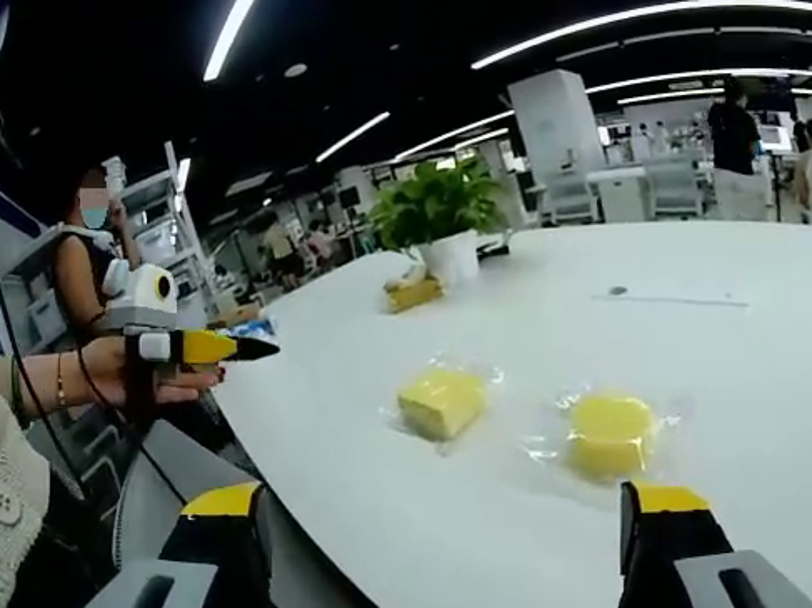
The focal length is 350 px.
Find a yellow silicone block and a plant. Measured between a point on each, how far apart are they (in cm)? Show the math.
Yellow silicone block: pixel (439, 405), depth ≈ 37.8 cm
Plant: pixel (444, 202), depth ≈ 80.5 cm
Offset in the image plane ≈ 39.6 cm
Depth offset = 80.5 - 37.8 = 42.7 cm
Straight-line distance = √(offset in the image plane² + depth offset²) = √(39.6² + 42.7²) = 58.2 cm
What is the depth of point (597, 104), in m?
4.857
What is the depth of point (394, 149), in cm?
535.3
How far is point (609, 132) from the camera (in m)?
4.856
